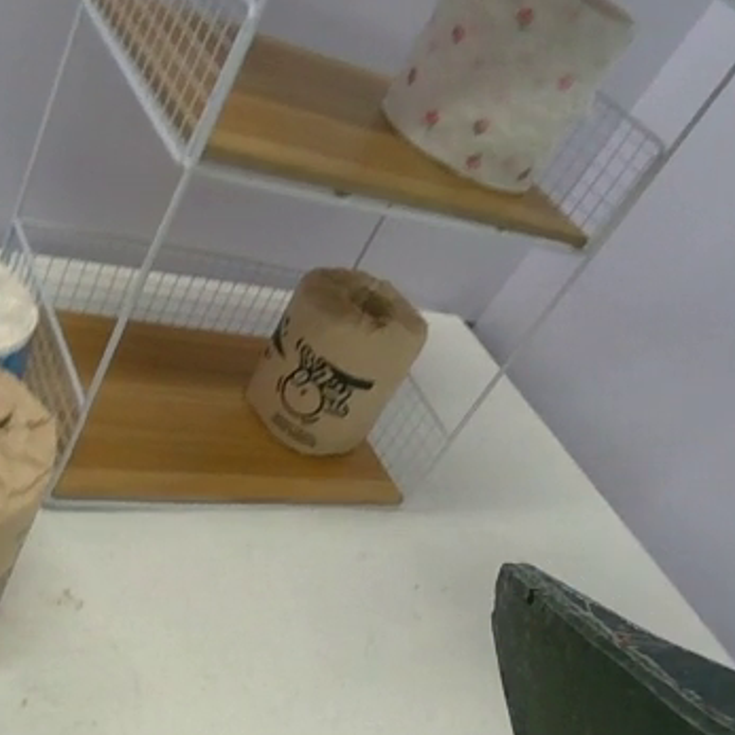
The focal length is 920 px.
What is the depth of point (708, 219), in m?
0.860
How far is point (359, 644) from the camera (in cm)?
60.8
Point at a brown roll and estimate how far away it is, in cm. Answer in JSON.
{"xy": [348, 335], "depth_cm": 64.6}
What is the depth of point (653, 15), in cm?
83.0
